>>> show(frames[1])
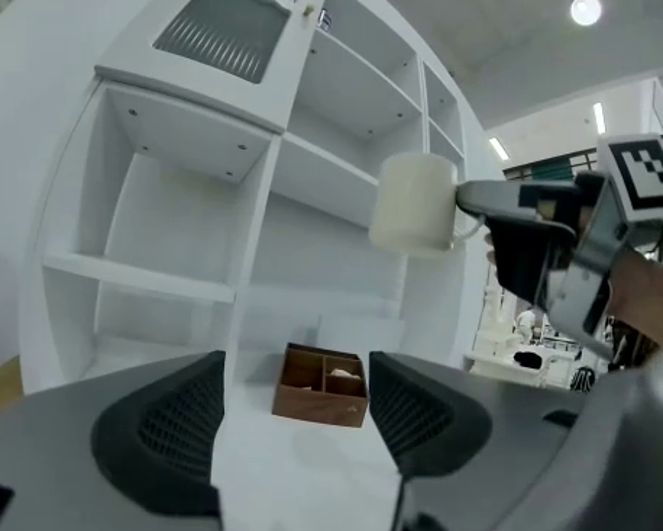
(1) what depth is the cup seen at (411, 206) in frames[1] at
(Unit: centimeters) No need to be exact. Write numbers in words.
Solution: Nineteen centimetres
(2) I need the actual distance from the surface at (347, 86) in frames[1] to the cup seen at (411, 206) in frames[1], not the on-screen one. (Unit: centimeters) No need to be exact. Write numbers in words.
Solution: Fifty-three centimetres
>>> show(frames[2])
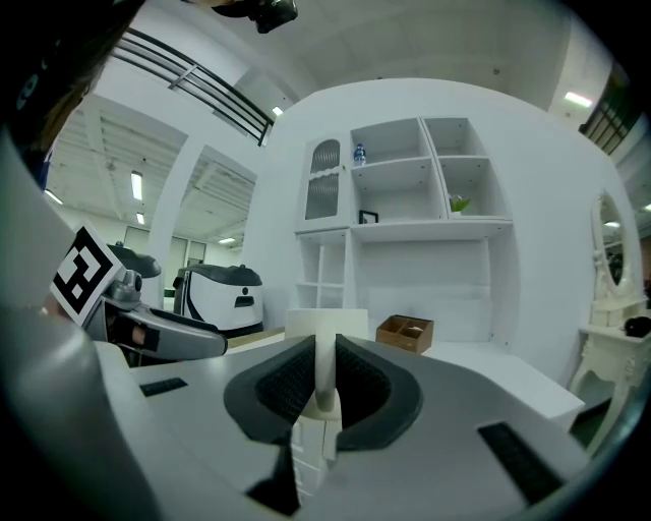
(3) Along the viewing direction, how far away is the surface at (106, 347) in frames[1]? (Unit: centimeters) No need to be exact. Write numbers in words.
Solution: Thirty-one centimetres
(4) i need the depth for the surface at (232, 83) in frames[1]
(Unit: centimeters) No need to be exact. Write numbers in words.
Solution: Twenty-three centimetres
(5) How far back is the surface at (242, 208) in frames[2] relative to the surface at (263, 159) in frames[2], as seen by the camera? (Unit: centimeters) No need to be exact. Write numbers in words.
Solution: One hundred sixteen centimetres
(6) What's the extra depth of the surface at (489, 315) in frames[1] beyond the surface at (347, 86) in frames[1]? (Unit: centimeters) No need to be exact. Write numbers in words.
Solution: Eighty-eight centimetres
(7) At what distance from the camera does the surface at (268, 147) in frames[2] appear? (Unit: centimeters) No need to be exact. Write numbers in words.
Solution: One hundred eighty-four centimetres
